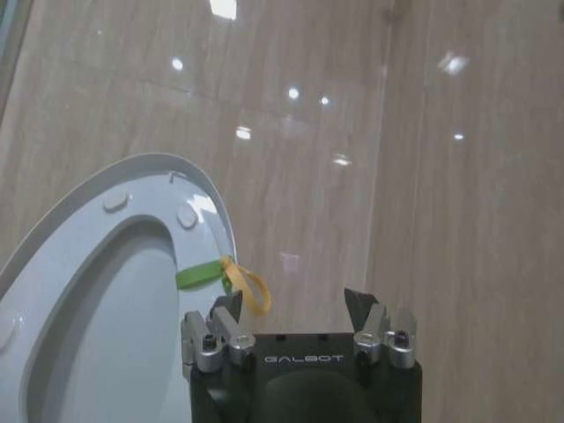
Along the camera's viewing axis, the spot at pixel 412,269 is 0.548 meters out.
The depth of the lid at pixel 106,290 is 0.494 meters.
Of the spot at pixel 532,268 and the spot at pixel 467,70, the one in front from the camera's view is the spot at pixel 532,268.
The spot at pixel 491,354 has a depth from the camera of 0.337 meters.
